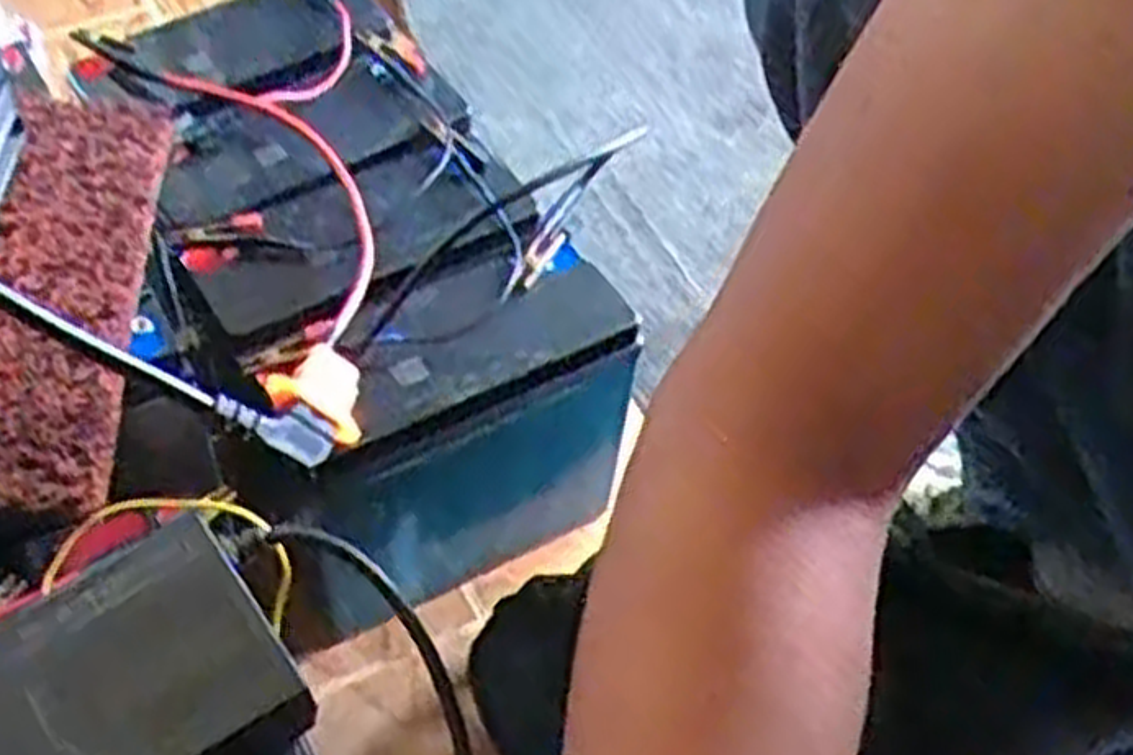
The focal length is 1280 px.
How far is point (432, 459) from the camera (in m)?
0.62
